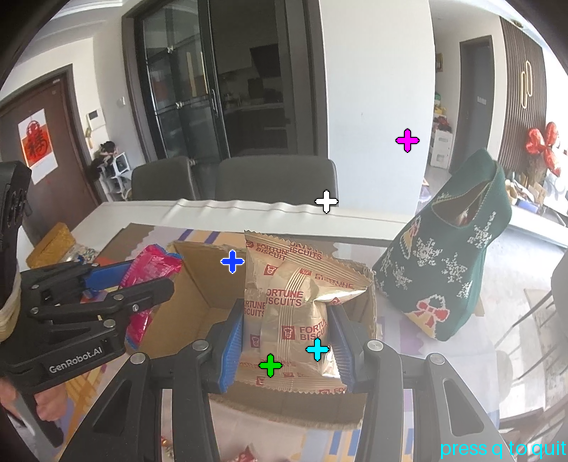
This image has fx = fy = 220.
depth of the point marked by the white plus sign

Approximately 578 millimeters

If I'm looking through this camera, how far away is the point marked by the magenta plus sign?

Approximately 989 millimeters

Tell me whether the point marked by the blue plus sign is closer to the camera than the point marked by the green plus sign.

No

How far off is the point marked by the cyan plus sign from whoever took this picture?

Approximately 92 millimeters

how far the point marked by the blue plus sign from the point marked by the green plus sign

Approximately 156 millimeters

